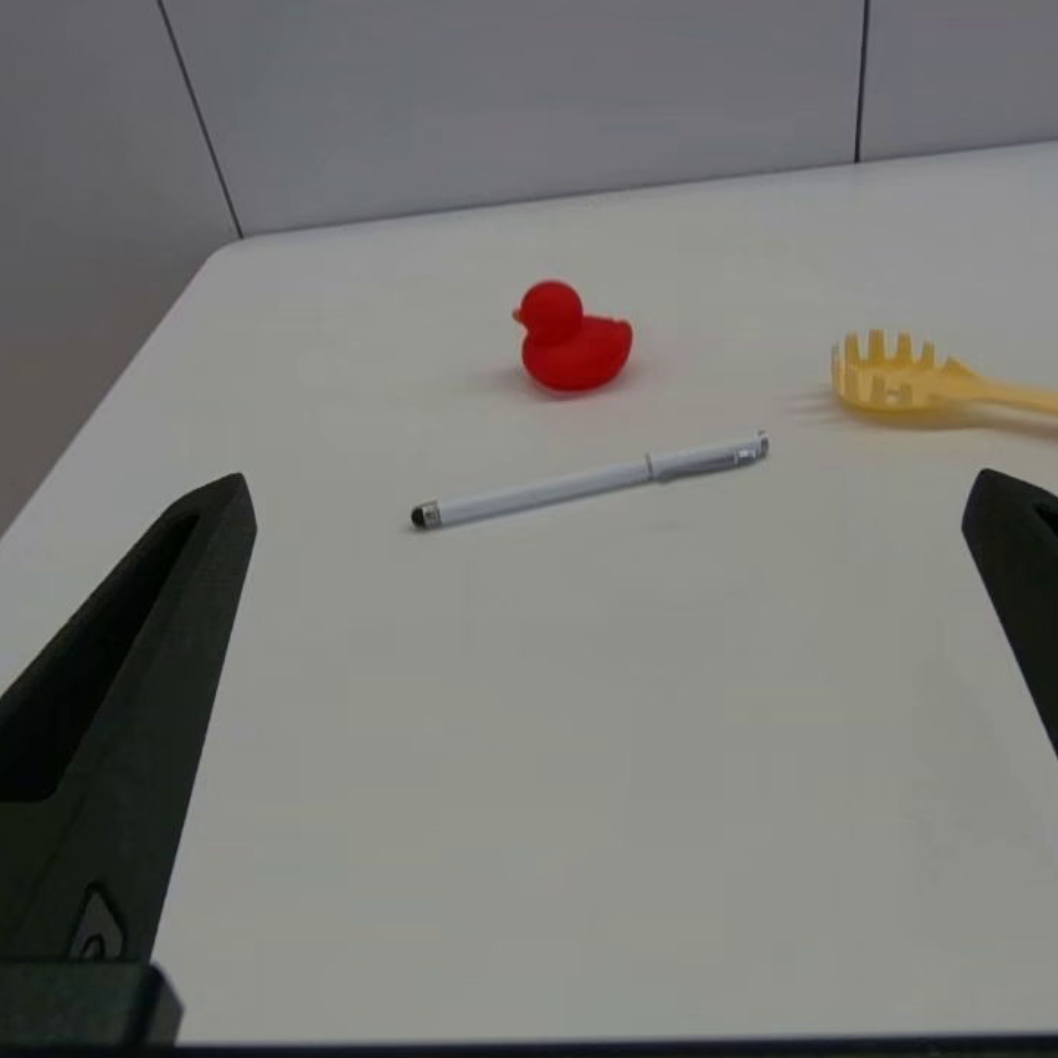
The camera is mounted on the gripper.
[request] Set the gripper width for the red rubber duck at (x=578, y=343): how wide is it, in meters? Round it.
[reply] About 0.03 m
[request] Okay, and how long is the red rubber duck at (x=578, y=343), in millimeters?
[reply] About 51 mm
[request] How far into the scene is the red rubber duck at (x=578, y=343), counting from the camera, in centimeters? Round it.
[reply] About 41 cm
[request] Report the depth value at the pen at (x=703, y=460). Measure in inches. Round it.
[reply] About 14 in
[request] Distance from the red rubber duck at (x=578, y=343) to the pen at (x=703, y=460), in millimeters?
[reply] About 88 mm
